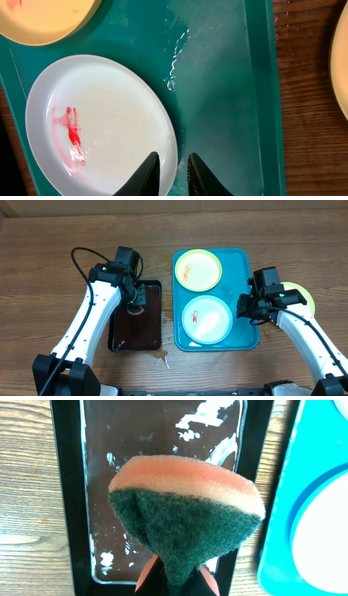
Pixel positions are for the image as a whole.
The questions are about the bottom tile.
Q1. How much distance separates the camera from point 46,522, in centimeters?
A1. 22.3 cm

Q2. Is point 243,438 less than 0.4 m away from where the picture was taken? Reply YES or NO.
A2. YES

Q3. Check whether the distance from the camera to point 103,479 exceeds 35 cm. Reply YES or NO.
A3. NO

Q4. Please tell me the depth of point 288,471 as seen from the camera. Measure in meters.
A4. 0.210 m

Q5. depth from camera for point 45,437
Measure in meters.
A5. 0.191 m

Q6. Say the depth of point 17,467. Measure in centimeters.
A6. 20.0 cm

